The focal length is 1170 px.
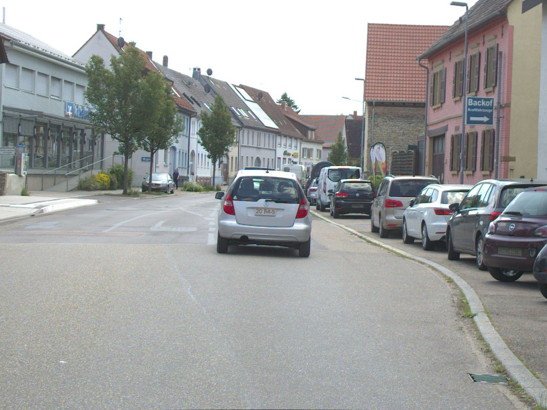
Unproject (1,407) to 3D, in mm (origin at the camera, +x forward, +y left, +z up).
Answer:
(7618, 1770, -1309)

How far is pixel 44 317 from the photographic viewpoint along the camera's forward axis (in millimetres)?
12049

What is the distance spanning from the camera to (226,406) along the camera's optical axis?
782 cm

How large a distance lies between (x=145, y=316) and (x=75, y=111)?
64.3 metres

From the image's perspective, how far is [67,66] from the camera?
73.1 meters

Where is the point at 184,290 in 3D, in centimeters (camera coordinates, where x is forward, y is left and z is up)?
(1521, 115, -111)

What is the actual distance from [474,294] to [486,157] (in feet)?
99.7

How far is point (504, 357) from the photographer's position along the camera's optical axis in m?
10.4

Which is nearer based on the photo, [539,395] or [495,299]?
[539,395]

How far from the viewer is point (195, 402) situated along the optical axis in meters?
7.90

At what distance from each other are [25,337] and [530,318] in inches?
229

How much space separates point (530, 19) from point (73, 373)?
115 feet

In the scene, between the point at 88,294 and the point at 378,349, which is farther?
the point at 88,294

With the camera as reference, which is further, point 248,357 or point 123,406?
point 248,357

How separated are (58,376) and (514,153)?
1361 inches

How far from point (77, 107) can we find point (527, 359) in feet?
221

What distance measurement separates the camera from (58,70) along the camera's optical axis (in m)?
71.1

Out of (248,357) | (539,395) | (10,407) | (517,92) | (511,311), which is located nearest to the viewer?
(10,407)

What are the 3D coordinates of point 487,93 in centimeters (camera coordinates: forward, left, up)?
(4607, -837, 436)

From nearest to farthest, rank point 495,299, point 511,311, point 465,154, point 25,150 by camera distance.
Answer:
1. point 511,311
2. point 495,299
3. point 465,154
4. point 25,150

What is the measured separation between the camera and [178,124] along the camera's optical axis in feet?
253

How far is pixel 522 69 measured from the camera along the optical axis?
136 ft

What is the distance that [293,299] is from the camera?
14.4m
